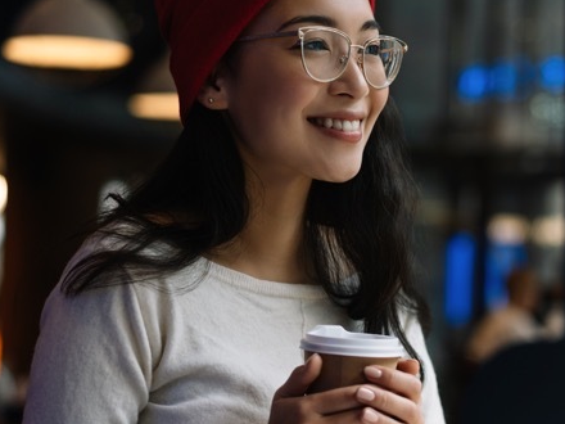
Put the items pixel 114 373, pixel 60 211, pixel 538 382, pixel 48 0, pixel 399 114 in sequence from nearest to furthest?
pixel 114 373, pixel 399 114, pixel 538 382, pixel 48 0, pixel 60 211

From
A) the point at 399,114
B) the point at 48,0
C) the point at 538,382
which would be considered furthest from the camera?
the point at 48,0

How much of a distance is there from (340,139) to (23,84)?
8732 mm

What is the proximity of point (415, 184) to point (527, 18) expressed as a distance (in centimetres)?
1508

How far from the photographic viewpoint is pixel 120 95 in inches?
479

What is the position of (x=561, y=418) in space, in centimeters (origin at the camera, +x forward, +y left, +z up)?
(302, -69, -51)

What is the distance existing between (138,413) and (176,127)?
11.5 meters

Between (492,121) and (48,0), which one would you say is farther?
(492,121)

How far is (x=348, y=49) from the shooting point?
1.61 m

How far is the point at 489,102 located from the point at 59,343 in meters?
15.8

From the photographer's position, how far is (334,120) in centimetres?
162

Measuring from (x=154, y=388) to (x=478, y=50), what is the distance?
1545 centimetres

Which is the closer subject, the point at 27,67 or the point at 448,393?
the point at 27,67

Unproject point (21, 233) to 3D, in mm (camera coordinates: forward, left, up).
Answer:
(12523, 2598, -216)

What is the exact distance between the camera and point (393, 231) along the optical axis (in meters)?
1.86

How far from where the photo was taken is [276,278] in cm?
174

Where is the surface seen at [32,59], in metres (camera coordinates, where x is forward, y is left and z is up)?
(6.04, 1.19, 0.72)

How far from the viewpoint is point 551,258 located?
19716 millimetres

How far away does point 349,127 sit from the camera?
163 centimetres

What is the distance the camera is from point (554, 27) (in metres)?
16.3

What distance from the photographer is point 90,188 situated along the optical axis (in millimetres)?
12589

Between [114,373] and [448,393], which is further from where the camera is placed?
[448,393]

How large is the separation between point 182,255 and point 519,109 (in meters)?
15.7
